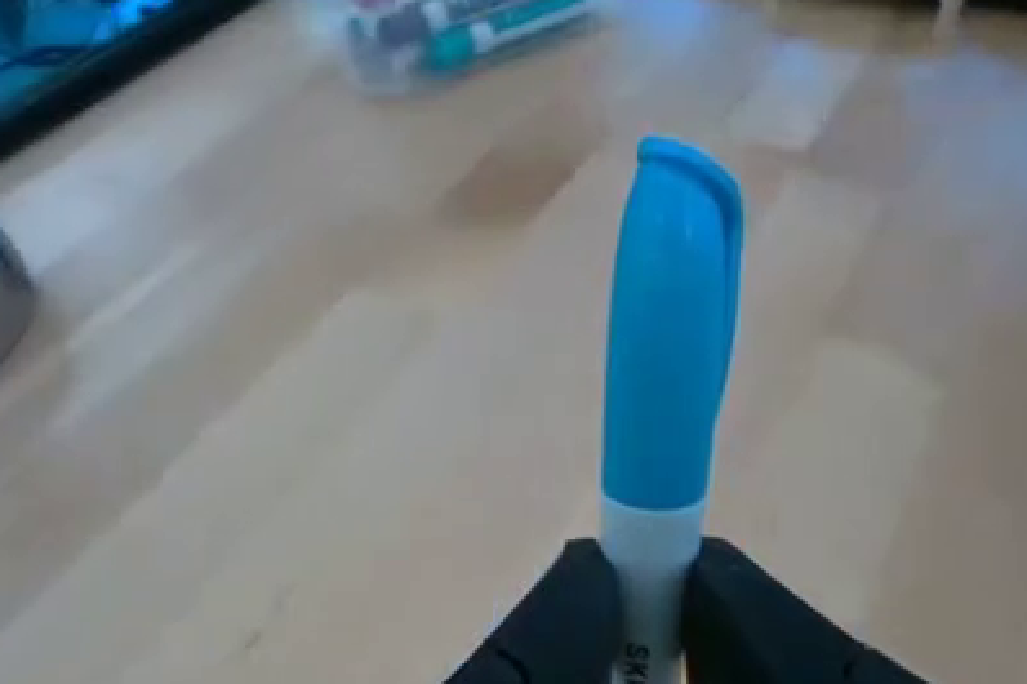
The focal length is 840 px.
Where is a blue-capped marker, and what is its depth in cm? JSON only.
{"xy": [679, 228], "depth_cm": 8.4}
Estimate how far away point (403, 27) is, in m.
0.455
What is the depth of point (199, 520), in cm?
28.7
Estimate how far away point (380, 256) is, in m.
0.376
